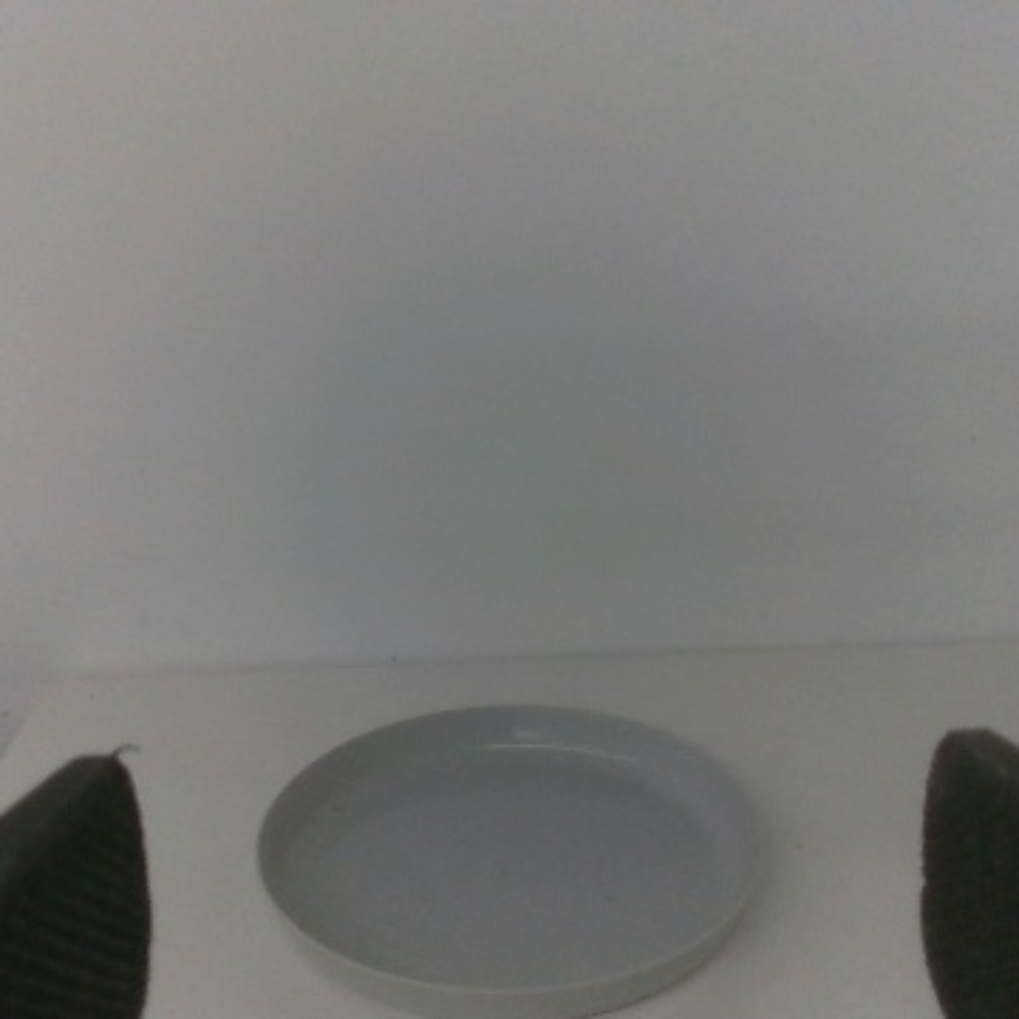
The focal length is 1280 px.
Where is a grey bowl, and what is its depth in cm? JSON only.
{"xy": [508, 856], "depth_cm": 48.1}
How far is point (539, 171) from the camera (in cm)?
57.6
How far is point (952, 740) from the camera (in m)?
0.117
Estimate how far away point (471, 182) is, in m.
0.577
